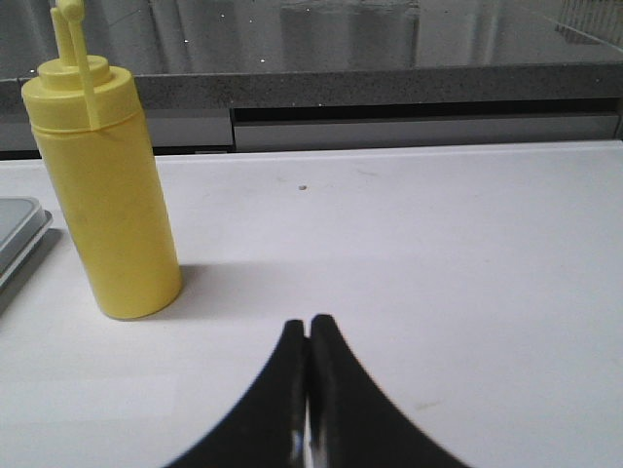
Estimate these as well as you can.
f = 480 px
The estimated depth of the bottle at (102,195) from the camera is 28.6 centimetres.
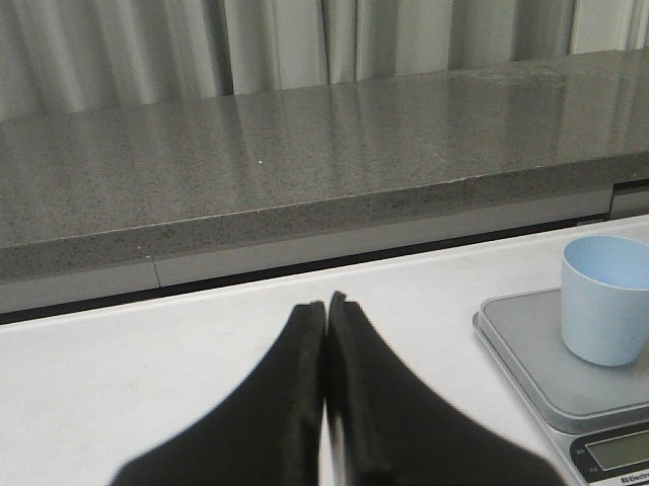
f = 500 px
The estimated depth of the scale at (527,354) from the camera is 40.7 centimetres.
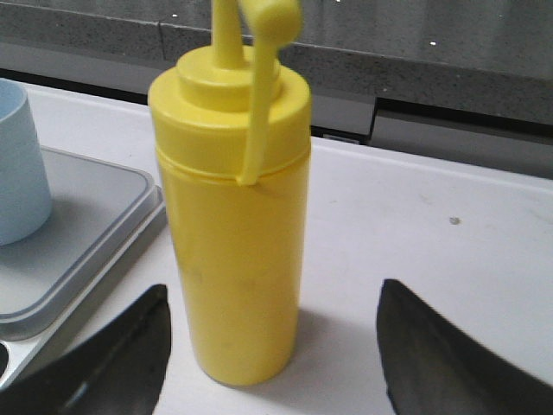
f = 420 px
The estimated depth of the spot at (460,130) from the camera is 41.2 centimetres.
